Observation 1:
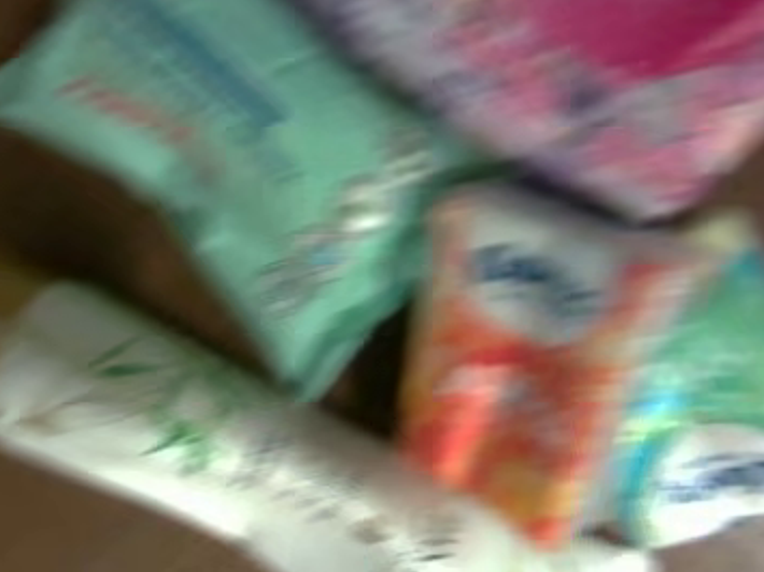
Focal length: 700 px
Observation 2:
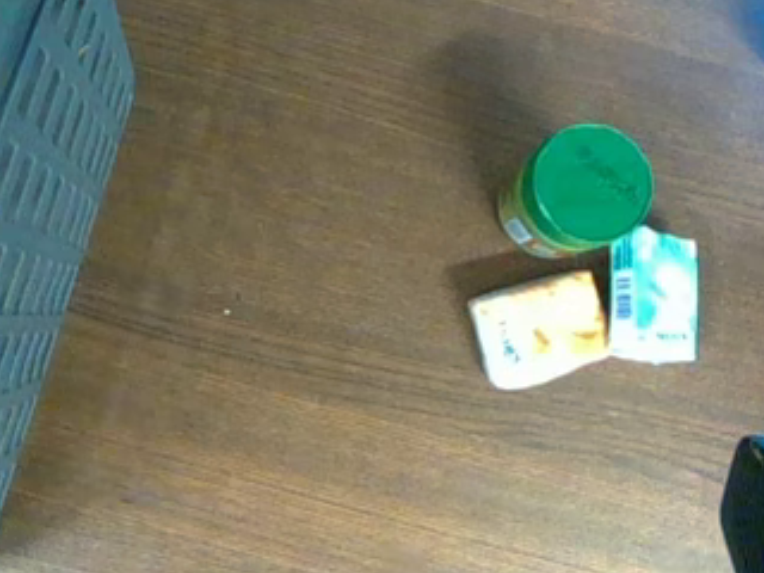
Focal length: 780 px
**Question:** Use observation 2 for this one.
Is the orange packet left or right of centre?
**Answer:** Right

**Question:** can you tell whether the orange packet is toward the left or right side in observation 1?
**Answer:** Right

